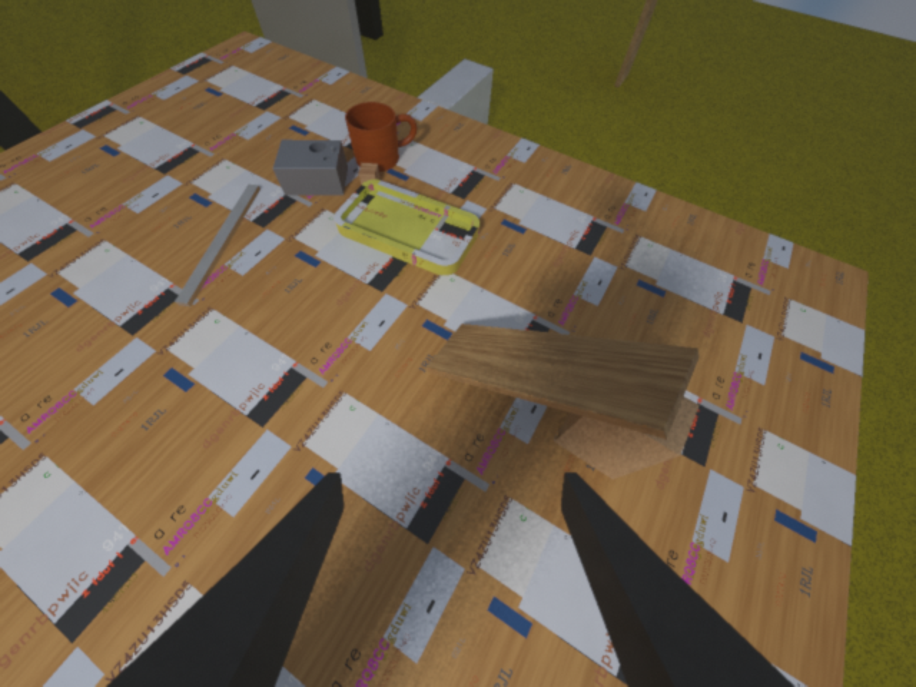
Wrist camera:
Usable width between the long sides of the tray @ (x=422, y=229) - 85 millimeters
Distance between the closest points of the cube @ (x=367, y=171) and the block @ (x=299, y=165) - 25 millimeters
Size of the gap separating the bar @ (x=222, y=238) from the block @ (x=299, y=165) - 37 millimeters
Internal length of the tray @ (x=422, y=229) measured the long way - 167 millimeters
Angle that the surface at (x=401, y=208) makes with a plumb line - 89°
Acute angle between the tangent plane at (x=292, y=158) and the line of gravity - 90°
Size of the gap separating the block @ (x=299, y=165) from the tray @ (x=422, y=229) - 28 millimeters
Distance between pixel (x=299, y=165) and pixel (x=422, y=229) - 192 millimeters
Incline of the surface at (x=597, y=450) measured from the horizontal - 90°
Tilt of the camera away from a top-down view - 28°
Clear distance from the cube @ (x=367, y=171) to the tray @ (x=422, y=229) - 7 millimeters
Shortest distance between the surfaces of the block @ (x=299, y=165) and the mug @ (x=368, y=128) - 14 millimeters
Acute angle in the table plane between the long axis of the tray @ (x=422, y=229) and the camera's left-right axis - 25°
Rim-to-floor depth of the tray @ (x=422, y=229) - 12 millimeters
